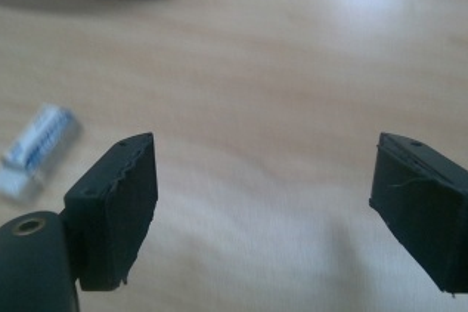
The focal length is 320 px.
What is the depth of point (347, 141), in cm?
14.5
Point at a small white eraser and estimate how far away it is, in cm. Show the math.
Pixel: (49, 133)
Edges: (5, 195), (64, 108)
Span in pixels = √((64 − 5)² + (195 − 108)²) = 105 px
True span ≈ 4.5 cm
Distance = focal length × true span ÷ span in pixels = 320 × 4.5 ÷ 105 = 13.7 cm
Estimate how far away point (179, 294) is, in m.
0.12
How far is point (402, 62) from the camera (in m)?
0.17
